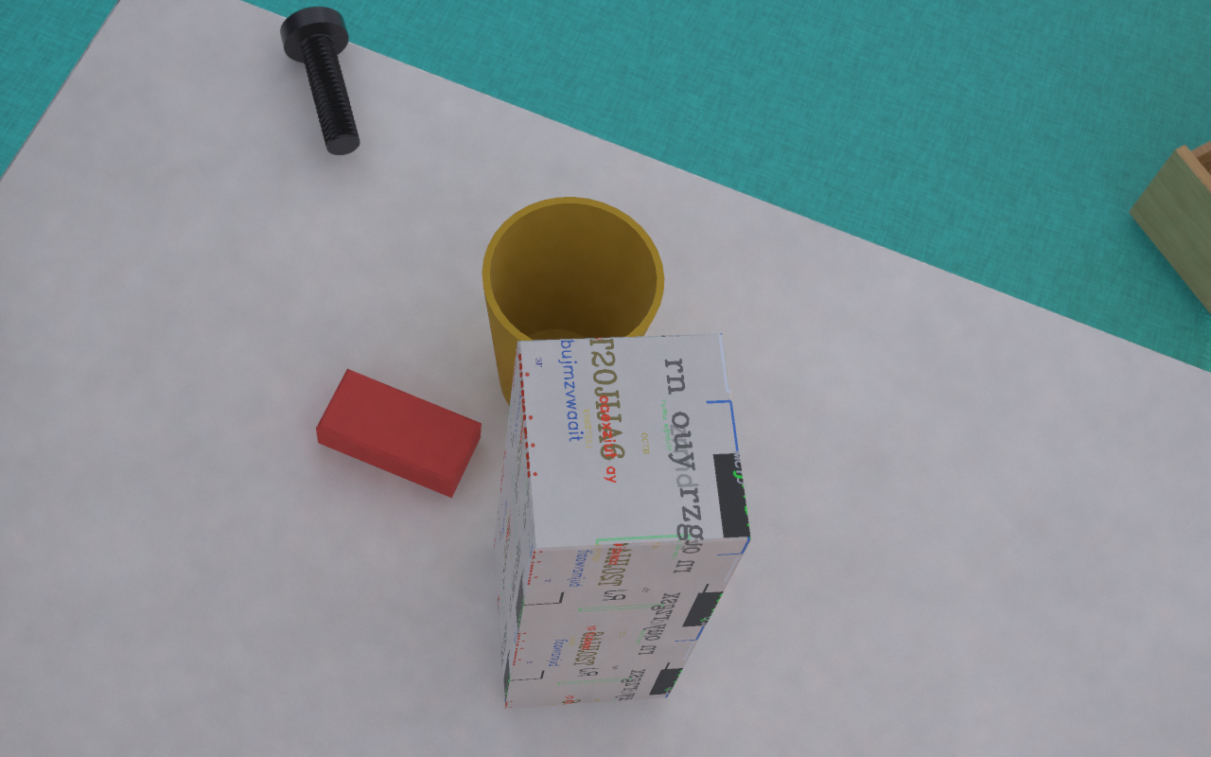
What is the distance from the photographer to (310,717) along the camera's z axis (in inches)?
25.80

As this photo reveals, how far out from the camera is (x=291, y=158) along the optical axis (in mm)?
762

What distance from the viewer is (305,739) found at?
0.652m

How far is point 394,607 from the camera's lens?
0.678 m

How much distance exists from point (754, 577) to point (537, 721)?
0.110 metres

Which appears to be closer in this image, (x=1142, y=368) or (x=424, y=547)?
(x=424, y=547)

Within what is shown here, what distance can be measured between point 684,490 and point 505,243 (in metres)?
0.185

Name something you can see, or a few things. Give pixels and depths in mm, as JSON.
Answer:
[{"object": "block", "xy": [398, 432], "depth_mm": 690}, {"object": "bolt", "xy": [321, 61], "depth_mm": 759}]

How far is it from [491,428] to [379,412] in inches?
2.00

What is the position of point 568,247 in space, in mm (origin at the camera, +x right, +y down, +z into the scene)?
(-15, -54, 683)

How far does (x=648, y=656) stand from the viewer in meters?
0.612

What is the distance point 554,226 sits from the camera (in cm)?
67.0

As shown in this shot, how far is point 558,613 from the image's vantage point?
0.553 metres

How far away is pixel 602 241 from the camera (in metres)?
0.675

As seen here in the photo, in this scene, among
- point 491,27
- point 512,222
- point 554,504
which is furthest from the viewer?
point 491,27

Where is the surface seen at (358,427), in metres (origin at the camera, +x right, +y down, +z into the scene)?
(-0.102, 0.020, 0.689)

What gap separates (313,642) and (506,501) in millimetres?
121

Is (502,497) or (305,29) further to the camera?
(305,29)
